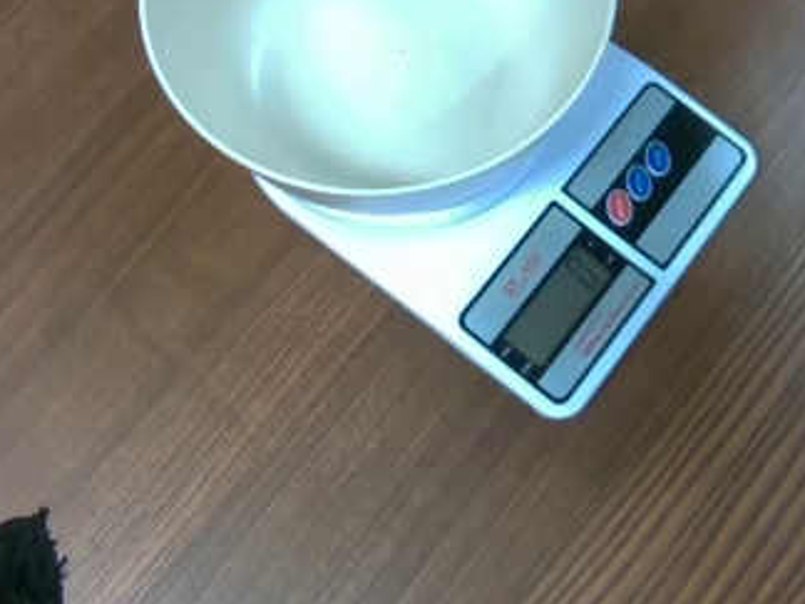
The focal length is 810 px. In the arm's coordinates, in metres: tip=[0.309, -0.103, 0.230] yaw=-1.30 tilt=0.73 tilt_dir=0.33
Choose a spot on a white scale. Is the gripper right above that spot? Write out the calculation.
White scale: pixel (540, 279)
Going straight down, the gripper lands at: (477, 525)
Error right in the picture: about 0.025 m
Error up in the picture: about 0.099 m
Picture right, in the arm's axes = (cos(yaw), sin(yaw)) = (cos(-1.30), sin(-1.30)) = (0.267, -0.964)
Picture up, in the arm's axes = (-sin(yaw), cos(yaw)) = (0.964, 0.267)
Move = error right * picture right + error up * picture up = 0.025 * (0.267, -0.964) + 0.099 * (0.964, 0.267) = (0.102, 0.002) m
New position = tip + move = (0.309, -0.103) + (0.102, 0.002) = (0.411, -0.101) m
Length of the move = sqrt(0.102^2 + 0.002^2) = 0.102 m
Lined up (within 0.02 m)? 0.102 >= 0.02, so no
